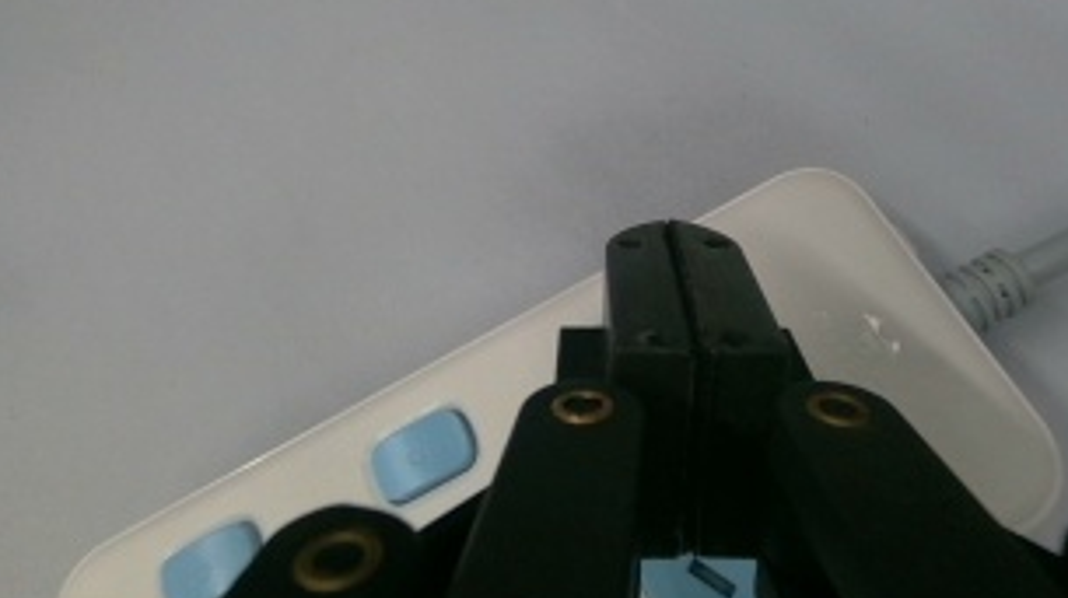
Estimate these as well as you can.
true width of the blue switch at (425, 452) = 0.012 m
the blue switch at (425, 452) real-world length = 0.018 m
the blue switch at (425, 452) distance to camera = 0.134 m
